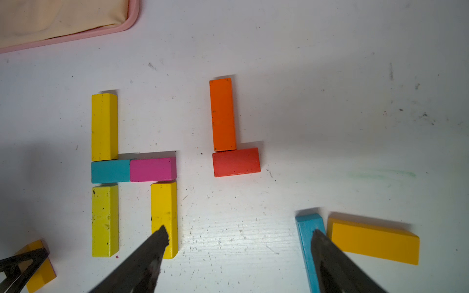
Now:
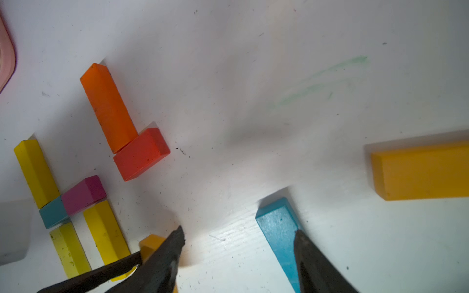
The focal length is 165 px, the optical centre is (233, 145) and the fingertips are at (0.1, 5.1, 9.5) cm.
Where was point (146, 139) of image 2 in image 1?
[252, 154]
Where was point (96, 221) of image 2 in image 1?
[164, 198]
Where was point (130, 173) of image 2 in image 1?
[224, 173]
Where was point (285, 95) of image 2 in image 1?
[361, 172]
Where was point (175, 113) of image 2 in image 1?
[277, 145]
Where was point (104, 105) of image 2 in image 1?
[224, 112]
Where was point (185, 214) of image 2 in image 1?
[251, 222]
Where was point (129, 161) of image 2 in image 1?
[228, 164]
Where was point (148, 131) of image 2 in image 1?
[255, 149]
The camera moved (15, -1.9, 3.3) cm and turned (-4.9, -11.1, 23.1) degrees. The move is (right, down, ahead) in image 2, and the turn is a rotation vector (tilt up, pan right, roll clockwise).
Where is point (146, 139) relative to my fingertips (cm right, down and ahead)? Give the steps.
Same point in image 1: (252, 154)
Lens distortion: small
With the camera's turn undone = (252, 154) rotated by (4.9, 11.1, -23.1) degrees = (284, 125)
Parallax in x = 284 − 146 = 138 px
Pixels from centre = 284 − 233 = 51 px
Depth = (focal length × move right − pixels from centre × move ahead) ÷ parallax = (165 × 15 − 51 × 3.3) ÷ 138 = (2475 − 168.3) ÷ 138 = 2306.7 ÷ 138 = 16.7 cm
Right of the camera = (x − centre x) × depth ÷ focal length = (146 − 233) × 16.7 ÷ 165 = -8.8 cm
Down from the camera = (y − centre y) × depth ÷ focal length = (139 − 145) × 16.7 ÷ 165 = -0.6 cm
Offset = (right, down, depth) − fingertips = (-8.8, -0.6, 16.7) − (0.1, 5.1, 9.5) = (-8.9, -5.7, 7.2) cm
Would closing now pinch that exact spot? no
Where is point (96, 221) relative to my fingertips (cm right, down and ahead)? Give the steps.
Same point in image 1: (164, 198)
Lens distortion: small
With the camera's turn undone = (164, 198) rotated by (4.9, 11.1, -23.1) degrees = (221, 196)
Parallax in x = 221 − 96 = 125 px
Pixels from centre = 221 − 233 = -12 px
Depth = (focal length × move right − pixels from centre × move ahead) ÷ parallax = (165 × 15 − (-12) × 3.3) ÷ 125 = (2475 − (-39.6)) ÷ 125 = 2514.6 ÷ 125 = 20.1 cm
Right of the camera ≈ -16.9 cm
Down from the camera ≈ 8.7 cm
Offset = (right, down, depth) − fingertips = (-16.9, 8.7, 20.1) − (0.1, 5.1, 9.5) = (-17.0, 3.6, 10.6) cm
Would closing now pinch that exact spot? no
